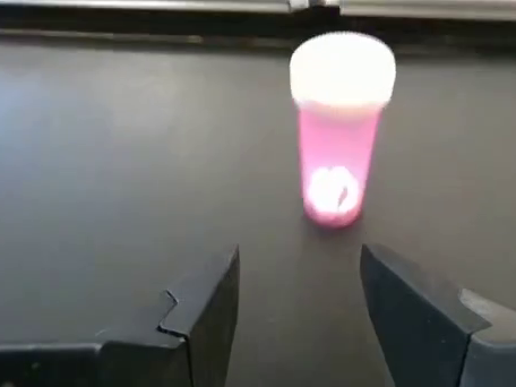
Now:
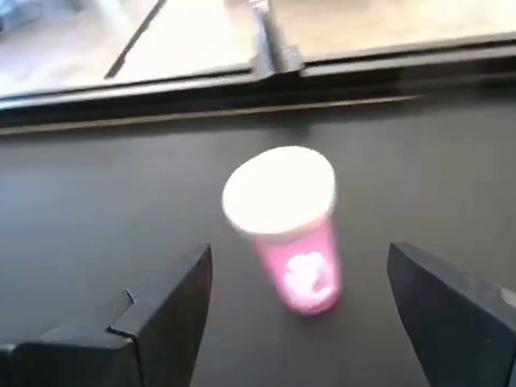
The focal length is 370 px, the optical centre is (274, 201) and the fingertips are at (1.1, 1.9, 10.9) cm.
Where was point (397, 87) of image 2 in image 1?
[429, 40]
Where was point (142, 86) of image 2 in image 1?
[157, 1]
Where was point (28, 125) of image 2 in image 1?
[8, 26]
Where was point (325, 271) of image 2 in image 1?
[348, 188]
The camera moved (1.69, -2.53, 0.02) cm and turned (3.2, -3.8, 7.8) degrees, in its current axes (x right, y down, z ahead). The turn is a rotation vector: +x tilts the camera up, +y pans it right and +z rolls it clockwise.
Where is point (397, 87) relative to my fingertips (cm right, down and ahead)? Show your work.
In image 1: (429, 40)
Lens distortion: small
With the camera's turn undone = (429, 40) rotated by (-3.2, 3.8, -7.8) degrees = (432, 39)
Shift in y = 39 - 87 = -48 px
Pixels from centre = 39 - 201 = -162 px
Depth = (focal length · move down - pixels from centre · move ahead) / shift = (370 · (-2.53) - (-162) · 0.02) / (-48) = (-936.1 - (-3.24)) / (-48) = -932.86 / (-48) = 19.4 cm
Right of the camera = (x - centre x) · depth / focal length = (397 - 274) · 19.4 / 370 = 6.4 cm
Down from the camera = (y - centre y) · depth / focal length = (87 - 201) · 19.4 / 370 = -6.0 cm
From the fingertips = (right, down, depth) - fingertips = (6.4, -6.0, 19.4) - (1.1, 1.9, 10.9) = (5.3, -7.9, 8.5) cm
Between the fingers? no
